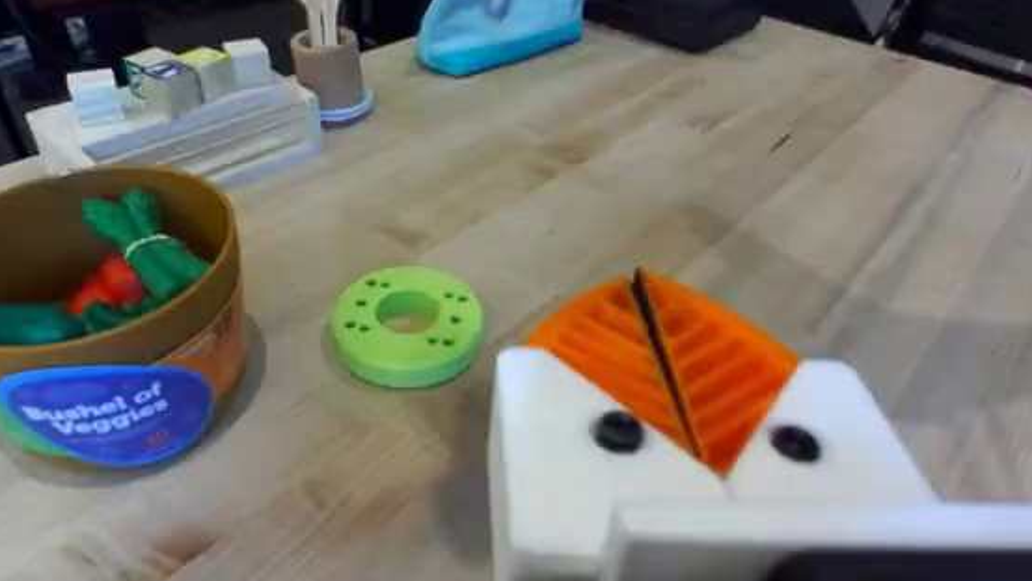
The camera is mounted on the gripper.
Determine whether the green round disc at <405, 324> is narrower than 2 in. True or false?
False
